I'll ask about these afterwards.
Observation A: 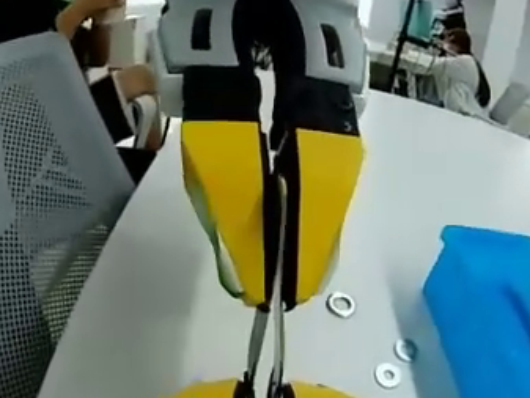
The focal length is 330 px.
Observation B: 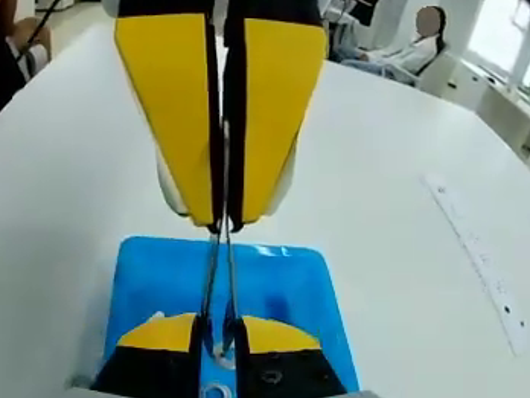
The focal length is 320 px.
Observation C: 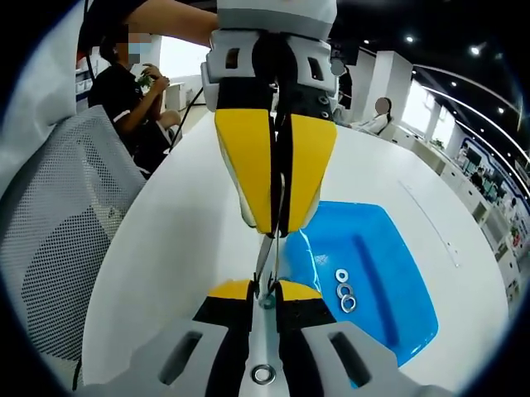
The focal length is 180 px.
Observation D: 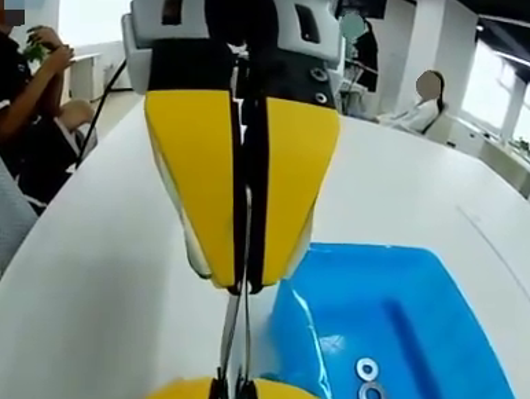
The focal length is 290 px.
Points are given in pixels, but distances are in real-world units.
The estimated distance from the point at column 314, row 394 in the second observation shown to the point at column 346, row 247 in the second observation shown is 9 inches.
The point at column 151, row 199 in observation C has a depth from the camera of 8 inches.
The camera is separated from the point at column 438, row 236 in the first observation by 11 inches.
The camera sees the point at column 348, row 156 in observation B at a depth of 16 inches.
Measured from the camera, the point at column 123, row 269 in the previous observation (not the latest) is 5 inches away.
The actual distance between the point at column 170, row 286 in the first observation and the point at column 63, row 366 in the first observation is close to 3 inches.
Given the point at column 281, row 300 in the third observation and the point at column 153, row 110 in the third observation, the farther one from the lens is the point at column 153, row 110 in the third observation.
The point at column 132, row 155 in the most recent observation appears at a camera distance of 14 inches.
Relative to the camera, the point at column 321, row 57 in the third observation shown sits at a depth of 3 inches.
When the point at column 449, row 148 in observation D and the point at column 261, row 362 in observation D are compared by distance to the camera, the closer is the point at column 261, row 362 in observation D.
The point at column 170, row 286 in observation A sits 8 inches from the camera.
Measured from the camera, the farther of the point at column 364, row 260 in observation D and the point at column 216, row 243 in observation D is the point at column 364, row 260 in observation D.
